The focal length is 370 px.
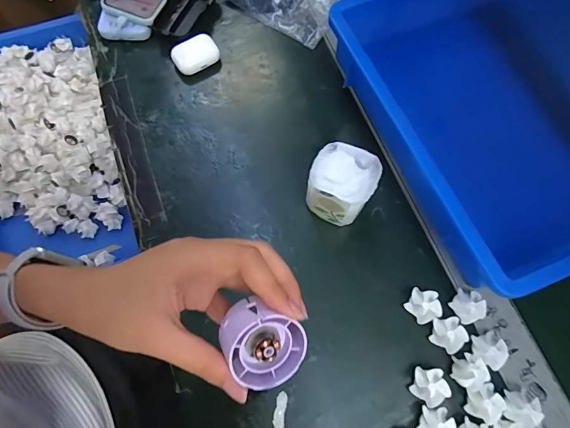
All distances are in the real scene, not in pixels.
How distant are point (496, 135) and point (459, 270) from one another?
0.390 meters

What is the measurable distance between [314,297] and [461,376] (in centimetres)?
15.6

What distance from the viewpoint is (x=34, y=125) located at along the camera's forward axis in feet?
2.181

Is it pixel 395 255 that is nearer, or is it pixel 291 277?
pixel 291 277

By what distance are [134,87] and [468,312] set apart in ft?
1.569

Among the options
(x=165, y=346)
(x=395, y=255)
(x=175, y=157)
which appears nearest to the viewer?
(x=165, y=346)

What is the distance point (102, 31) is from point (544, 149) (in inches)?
28.84

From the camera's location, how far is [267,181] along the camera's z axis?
17.06 inches

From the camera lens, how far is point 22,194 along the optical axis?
68.3 cm

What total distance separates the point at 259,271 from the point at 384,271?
0.233m

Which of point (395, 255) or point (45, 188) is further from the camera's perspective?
point (45, 188)

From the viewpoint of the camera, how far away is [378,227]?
421 millimetres

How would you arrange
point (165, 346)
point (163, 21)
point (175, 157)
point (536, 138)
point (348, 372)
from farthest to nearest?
1. point (536, 138)
2. point (163, 21)
3. point (175, 157)
4. point (348, 372)
5. point (165, 346)

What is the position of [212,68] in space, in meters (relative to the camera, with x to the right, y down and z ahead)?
(-0.097, -0.194, 0.493)

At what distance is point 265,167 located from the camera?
441mm

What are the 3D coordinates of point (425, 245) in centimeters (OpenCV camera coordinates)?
(15.6, 3.4, 41.3)

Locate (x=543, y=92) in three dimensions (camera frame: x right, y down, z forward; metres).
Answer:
(0.432, -0.204, 0.627)

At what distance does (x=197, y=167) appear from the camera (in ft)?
1.476

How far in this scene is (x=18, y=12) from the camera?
1144mm

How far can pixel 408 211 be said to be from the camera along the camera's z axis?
430 mm

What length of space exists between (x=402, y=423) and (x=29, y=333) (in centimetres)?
46.9

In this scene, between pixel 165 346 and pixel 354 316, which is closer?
pixel 165 346

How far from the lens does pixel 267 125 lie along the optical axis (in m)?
0.463
